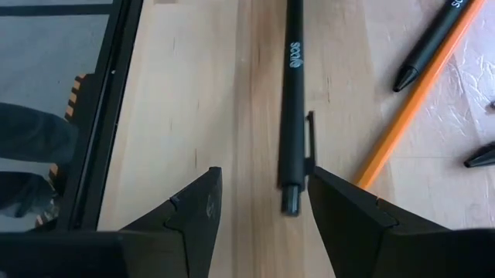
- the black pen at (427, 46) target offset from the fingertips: right 0.09 meters; up 0.06 meters; forward 0.05 meters
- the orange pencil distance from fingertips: 0.05 meters
